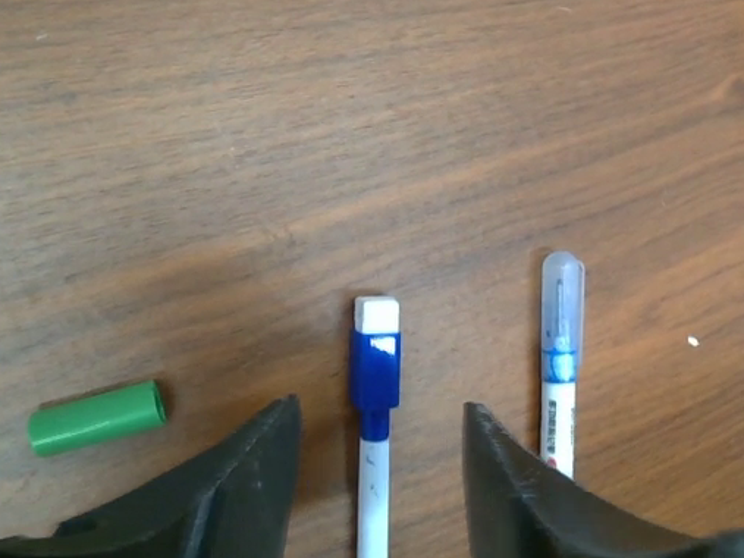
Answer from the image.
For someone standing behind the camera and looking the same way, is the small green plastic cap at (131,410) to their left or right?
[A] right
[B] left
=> [B]
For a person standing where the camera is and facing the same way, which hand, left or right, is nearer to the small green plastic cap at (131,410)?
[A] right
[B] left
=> [B]
